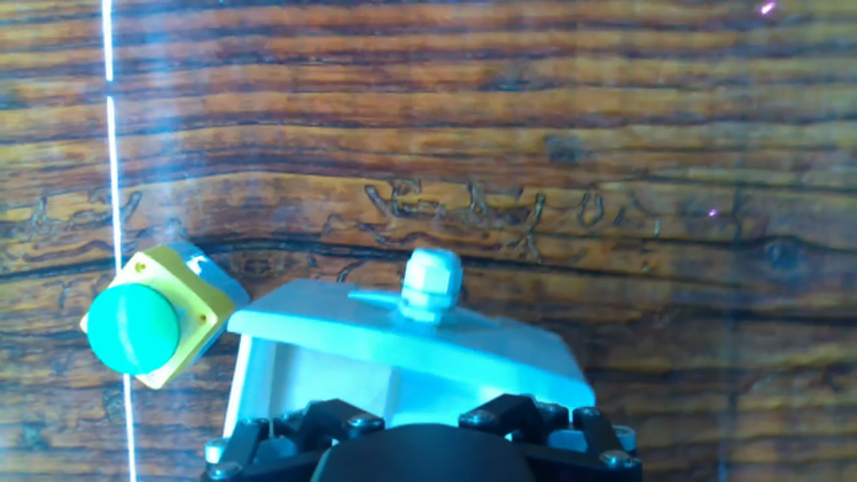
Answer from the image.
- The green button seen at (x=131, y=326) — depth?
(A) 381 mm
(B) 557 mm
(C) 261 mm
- A
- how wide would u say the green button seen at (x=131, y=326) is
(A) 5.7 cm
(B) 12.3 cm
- A
